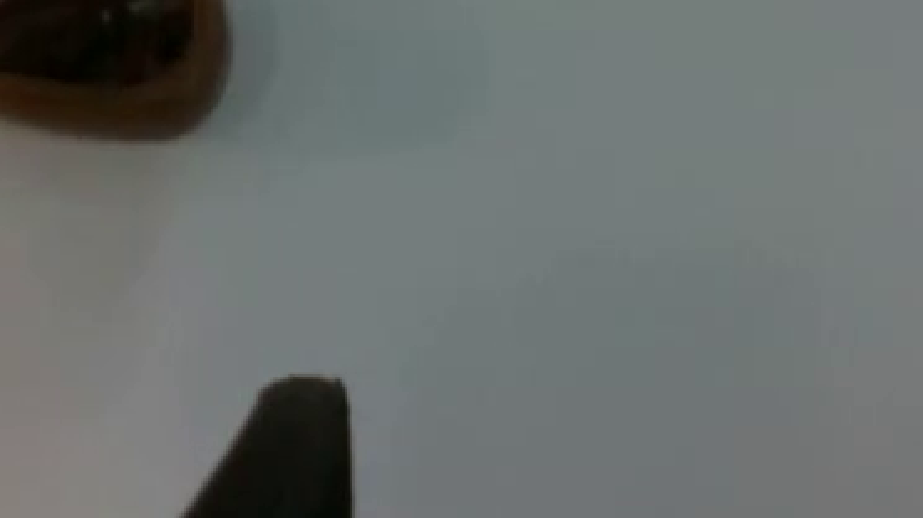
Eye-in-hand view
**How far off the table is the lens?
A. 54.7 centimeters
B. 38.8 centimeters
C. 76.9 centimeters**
B

